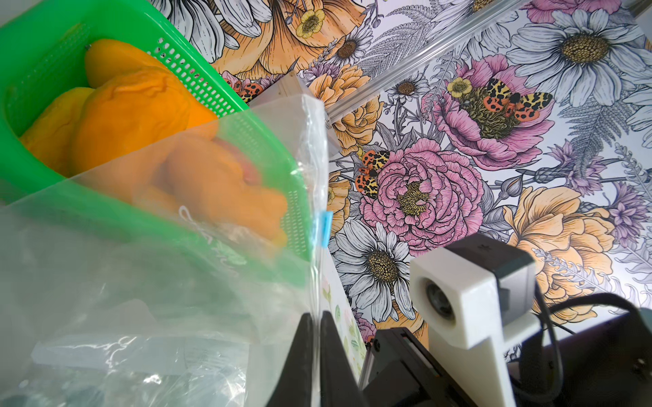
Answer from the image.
1. Can you tell how far the spot at pixel (488, 78) is from the camera, in inches?
Roughly 26.3 inches
2. Check if the spot at pixel (337, 36) is closer to camera than the spot at pixel (425, 126). Yes or no?
Yes
3. Which sits in front relative to the camera, the spot at pixel (554, 217) or the spot at pixel (218, 98)?
The spot at pixel (218, 98)
4. How far into the scene is the spot at pixel (263, 63), counting from the camera, in inches?
Roughly 20.4 inches
5. What is the direct line distance between the spot at pixel (590, 123) and the spot at pixel (554, 217), in inches?
Roughly 9.5 inches
